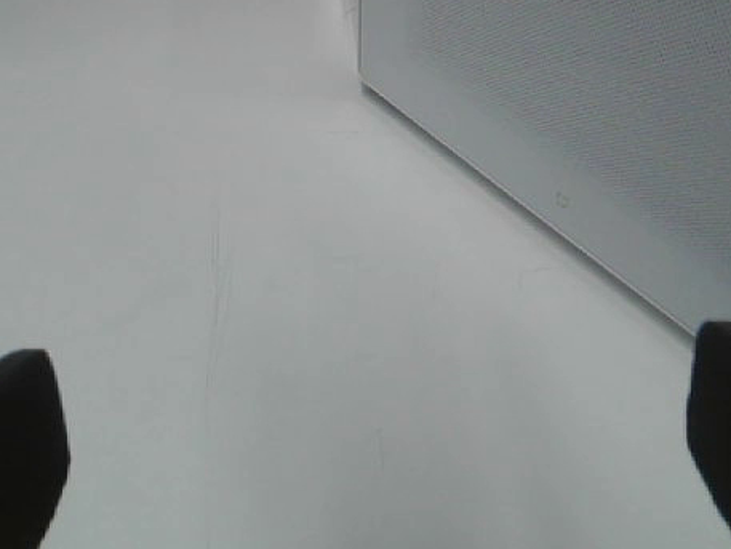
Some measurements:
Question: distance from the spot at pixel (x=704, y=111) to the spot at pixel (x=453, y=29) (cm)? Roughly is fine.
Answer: Around 15 centimeters

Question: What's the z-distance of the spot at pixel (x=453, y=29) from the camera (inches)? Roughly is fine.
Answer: Around 17 inches

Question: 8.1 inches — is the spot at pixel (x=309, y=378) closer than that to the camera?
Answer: Nope

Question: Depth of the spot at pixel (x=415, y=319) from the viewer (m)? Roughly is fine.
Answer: Around 0.42 meters

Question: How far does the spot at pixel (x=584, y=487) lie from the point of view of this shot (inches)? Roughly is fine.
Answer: Around 15 inches

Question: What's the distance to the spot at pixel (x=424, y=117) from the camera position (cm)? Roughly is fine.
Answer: Around 50 centimeters

